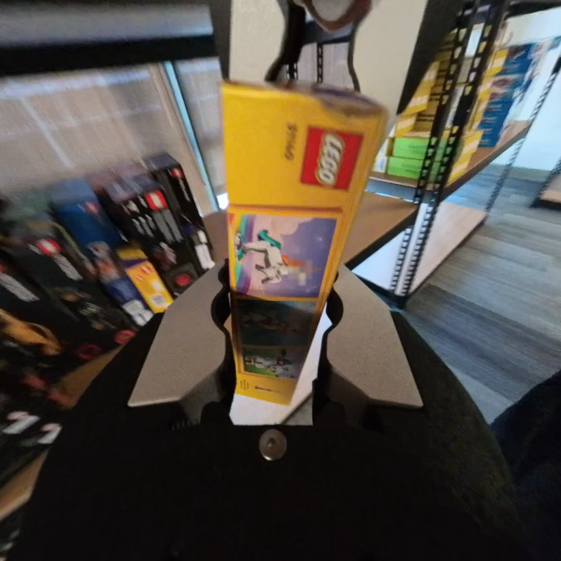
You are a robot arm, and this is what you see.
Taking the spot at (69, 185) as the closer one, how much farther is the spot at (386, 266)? 862 mm
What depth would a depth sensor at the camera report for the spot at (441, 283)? 1406 mm
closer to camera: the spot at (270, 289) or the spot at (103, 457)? the spot at (103, 457)
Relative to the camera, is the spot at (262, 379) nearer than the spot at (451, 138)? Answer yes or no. yes
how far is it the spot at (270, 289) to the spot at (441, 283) 1623 mm
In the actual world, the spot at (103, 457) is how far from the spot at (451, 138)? 1053 mm
